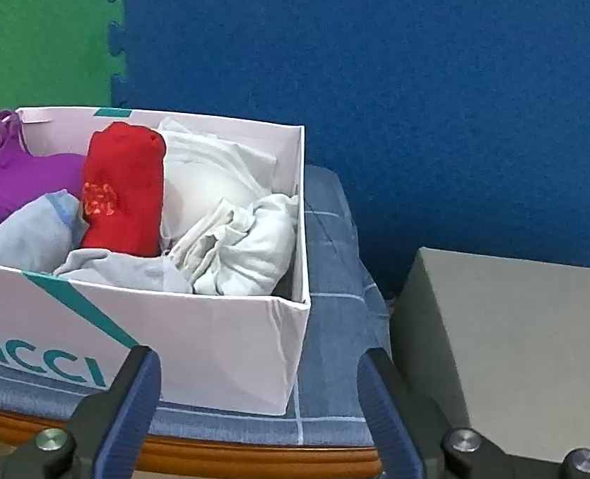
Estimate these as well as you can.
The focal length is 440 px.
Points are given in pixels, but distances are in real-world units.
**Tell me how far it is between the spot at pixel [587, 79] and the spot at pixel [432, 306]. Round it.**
40 centimetres

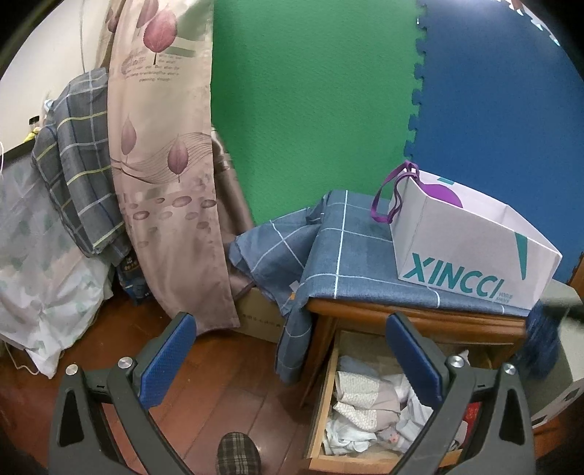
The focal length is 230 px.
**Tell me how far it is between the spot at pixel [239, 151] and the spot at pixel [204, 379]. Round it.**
71 centimetres

